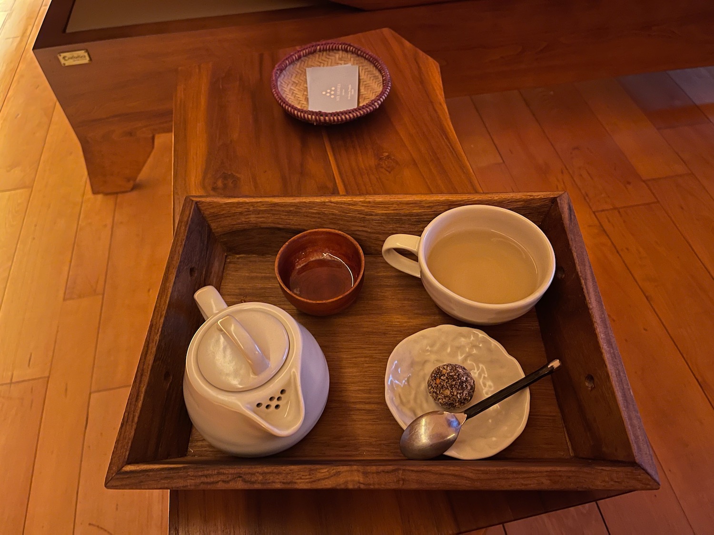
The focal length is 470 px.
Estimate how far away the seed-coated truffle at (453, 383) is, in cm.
50.7
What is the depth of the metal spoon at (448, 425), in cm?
46.3
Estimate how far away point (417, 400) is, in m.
0.532
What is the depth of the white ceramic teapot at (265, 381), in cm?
43.5
